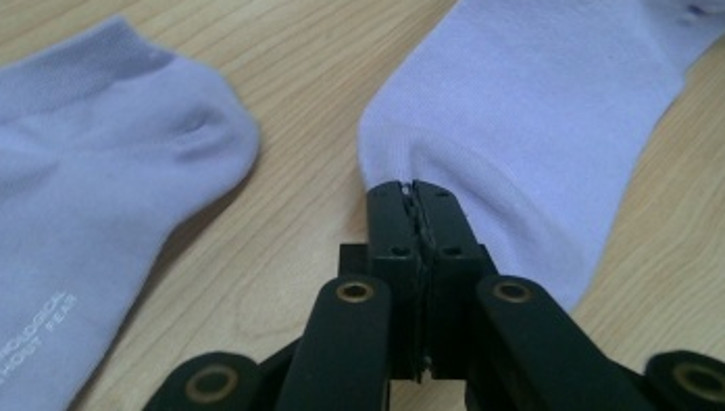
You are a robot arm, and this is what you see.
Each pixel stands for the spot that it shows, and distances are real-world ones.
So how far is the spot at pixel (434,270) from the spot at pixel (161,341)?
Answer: 0.084m
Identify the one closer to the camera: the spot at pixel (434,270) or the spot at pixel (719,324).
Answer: the spot at pixel (434,270)
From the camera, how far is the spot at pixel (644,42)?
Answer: 0.165m
